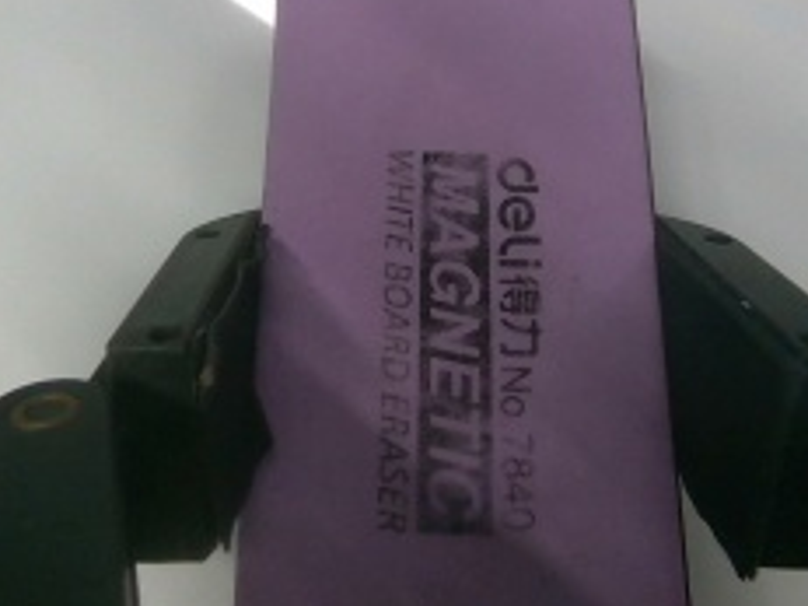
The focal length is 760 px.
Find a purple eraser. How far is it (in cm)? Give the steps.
Position in the image: (463, 527)
Opposite edges: (264, 301), (655, 301)
Apparent span = 655 − 264 = 391 px
Real span ≈ 4.3 cm
Depth = focal length × real span ÷ apparent span = 760 × 4.3 ÷ 391 = 8.4 cm
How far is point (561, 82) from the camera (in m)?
0.09
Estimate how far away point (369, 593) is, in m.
0.08
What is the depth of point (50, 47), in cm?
14.1
